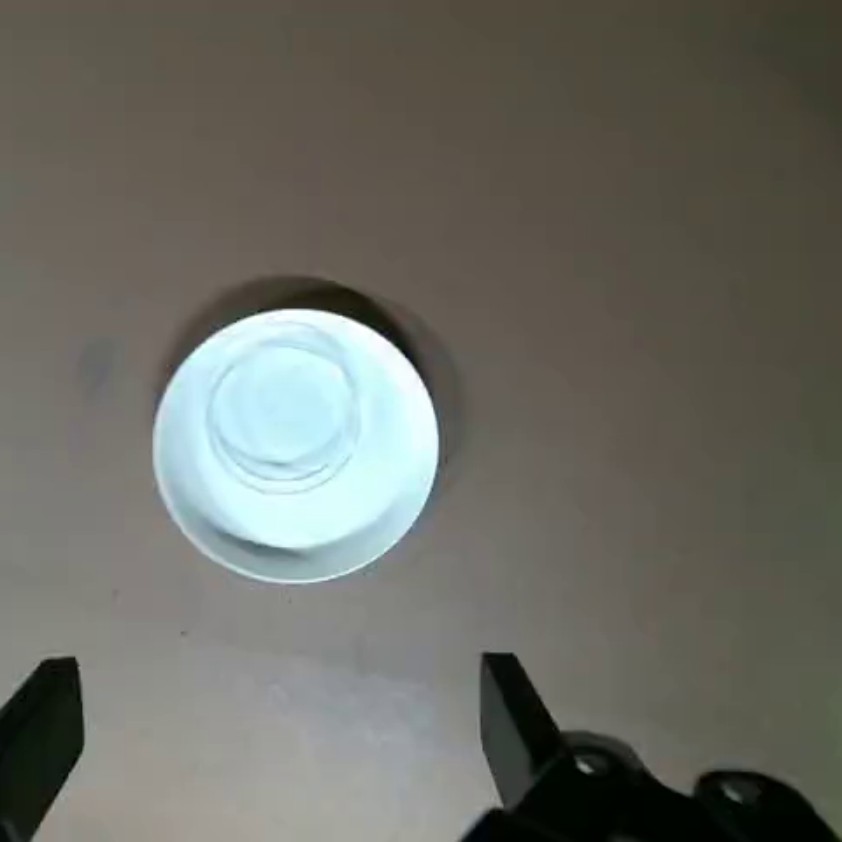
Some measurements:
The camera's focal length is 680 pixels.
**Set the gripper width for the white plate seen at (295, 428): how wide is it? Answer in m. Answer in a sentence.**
To fit around the white plate seen at (295, 428), the fingers should spread 0.18 m.

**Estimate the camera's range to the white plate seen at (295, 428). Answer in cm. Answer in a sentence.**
The range from the camera to the white plate seen at (295, 428) is 45 cm.

